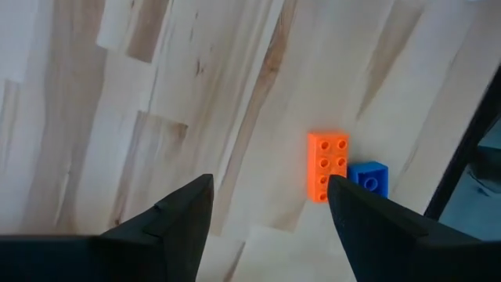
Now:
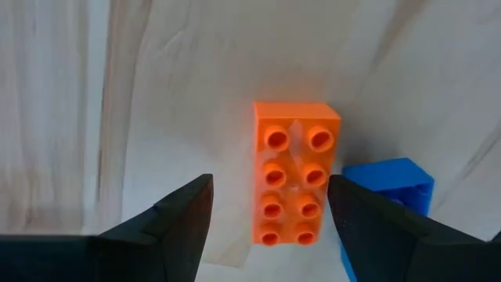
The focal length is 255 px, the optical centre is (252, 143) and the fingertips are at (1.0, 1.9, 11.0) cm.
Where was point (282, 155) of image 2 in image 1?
[326, 153]
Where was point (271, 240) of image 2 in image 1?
[323, 198]
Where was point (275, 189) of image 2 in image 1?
[324, 170]
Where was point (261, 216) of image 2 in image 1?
[319, 184]
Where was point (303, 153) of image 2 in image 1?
[335, 151]
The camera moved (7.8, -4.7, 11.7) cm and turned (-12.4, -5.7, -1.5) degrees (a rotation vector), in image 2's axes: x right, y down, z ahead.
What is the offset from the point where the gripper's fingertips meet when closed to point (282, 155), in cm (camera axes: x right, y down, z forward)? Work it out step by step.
Match in image 1: (326, 153)
Lens distortion: small
Without the rotation = (326, 153) rotated by (12.4, 5.7, 1.5) degrees = (356, 99)
Disparity in x = 356 - 282 = 74 px
Pixels from centre = 356 - 252 = 104 px
Depth = (focal length × move right - pixels from centre × move ahead) / disparity = (255 × 7.8 - 104 × 11.7) / 74 = (1989 - 1216.8) / 74 = 772.2 / 74 = 10.4 cm
Right of the camera = (x - centre x) × depth / focal length = (282 - 252) × 10.4 / 255 = 1.2 cm
Down from the camera = (y - centre y) × depth / focal length = (155 - 143) × 10.4 / 255 = 0.5 cm
From the fingertips = (right, down, depth) - fingertips = (1.2, 0.5, 10.4) - (1.0, 1.9, 11.0) = (0.2, -1.4, -0.6) cm
Would closing now pinch that exact spot? maybe
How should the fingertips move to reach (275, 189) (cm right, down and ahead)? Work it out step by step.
Match in image 1: (324, 170)
Lens distortion: small
Without the rotation = (324, 170) rotated by (12.4, 5.7, 1.5) degrees = (352, 117)
Disparity in x = 352 - 275 = 77 px
Pixels from centre = 352 - 252 = 100 px
Depth = (focal length × move right - pixels from centre × move ahead) / disparity = (255 × 7.8 - 100 × 11.7) / 77 = (1989 - 1170) / 77 = 819 / 77 = 10.6 cm
Right of the camera = (x - centre x) × depth / focal length = (275 - 252) × 10.6 / 255 = 1.0 cm
Down from the camera = (y - centre y) × depth / focal length = (189 - 143) × 10.6 / 255 = 1.9 cm
From the fingertips = (right, down, depth) - fingertips = (1.0, 1.9, 10.6) - (1.0, 1.9, 11.0) = (0.0, 0.0, -0.4) cm
Would closing now pinch that exact spot? yes
